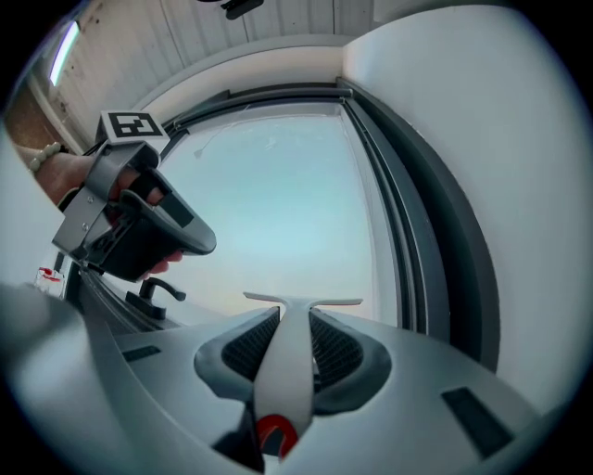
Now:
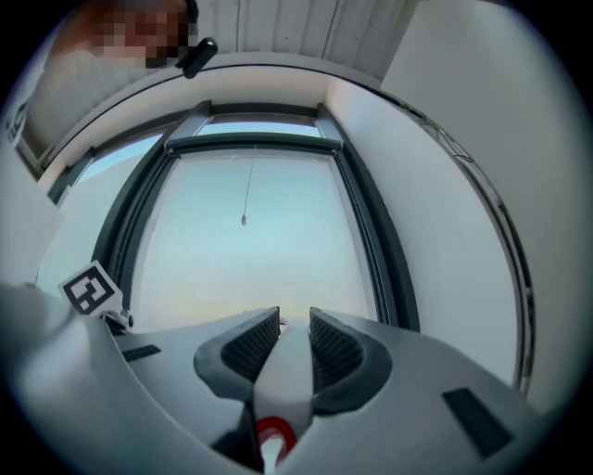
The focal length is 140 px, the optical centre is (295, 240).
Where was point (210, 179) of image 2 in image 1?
[208, 142]
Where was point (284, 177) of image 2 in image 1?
[281, 129]
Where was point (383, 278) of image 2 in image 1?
[417, 233]
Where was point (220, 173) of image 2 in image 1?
[218, 137]
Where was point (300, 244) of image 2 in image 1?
[274, 187]
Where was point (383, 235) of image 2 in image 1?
[412, 160]
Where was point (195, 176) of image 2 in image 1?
[198, 143]
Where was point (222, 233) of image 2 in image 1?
[195, 182]
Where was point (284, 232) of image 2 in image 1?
[258, 175]
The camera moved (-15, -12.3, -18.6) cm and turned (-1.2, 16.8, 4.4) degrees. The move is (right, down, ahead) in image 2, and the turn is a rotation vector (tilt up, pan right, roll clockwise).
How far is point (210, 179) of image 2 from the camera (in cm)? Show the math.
In image 1: (208, 142)
Lens distortion: too large to triangulate
Depth ≈ 50.4 cm
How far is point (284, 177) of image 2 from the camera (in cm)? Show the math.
In image 1: (281, 129)
Lens distortion: too large to triangulate
Depth ≈ 55.9 cm
